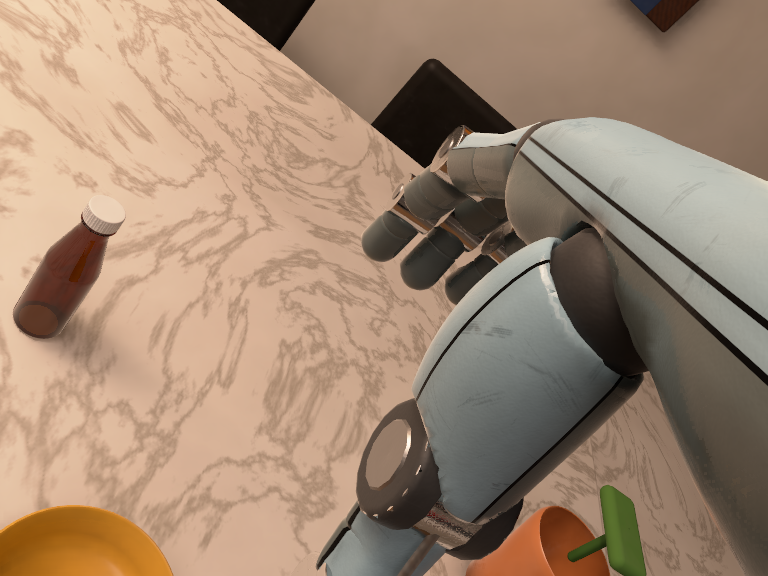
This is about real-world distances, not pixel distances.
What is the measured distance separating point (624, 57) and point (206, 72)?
126.7cm

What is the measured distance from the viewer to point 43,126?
895 mm

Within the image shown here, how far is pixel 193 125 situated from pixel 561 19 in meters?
1.24

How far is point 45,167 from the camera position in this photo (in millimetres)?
855

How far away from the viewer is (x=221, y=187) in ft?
3.47

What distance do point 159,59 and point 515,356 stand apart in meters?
1.20

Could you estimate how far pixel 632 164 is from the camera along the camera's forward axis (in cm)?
10.9

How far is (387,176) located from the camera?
56.76 inches

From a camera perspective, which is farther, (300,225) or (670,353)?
(300,225)

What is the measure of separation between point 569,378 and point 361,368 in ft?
3.00

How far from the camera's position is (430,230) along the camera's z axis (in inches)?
9.99

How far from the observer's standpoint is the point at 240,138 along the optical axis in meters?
1.17

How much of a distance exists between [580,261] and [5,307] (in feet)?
2.40

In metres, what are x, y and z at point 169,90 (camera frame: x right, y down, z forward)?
(-0.349, -0.322, 1.125)

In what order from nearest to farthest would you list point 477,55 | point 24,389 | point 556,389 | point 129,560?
point 556,389
point 129,560
point 24,389
point 477,55

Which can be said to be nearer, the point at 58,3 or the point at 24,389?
the point at 24,389

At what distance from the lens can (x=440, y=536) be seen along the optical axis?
12.2 centimetres

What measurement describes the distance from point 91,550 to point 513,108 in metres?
1.80

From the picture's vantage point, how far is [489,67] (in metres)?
2.03

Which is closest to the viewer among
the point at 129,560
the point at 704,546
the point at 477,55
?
the point at 129,560

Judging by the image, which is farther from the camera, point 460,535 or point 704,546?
point 704,546

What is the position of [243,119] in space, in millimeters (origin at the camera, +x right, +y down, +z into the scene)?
(-247, -297, 1216)

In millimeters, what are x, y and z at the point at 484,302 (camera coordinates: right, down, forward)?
(16, 2, 112)
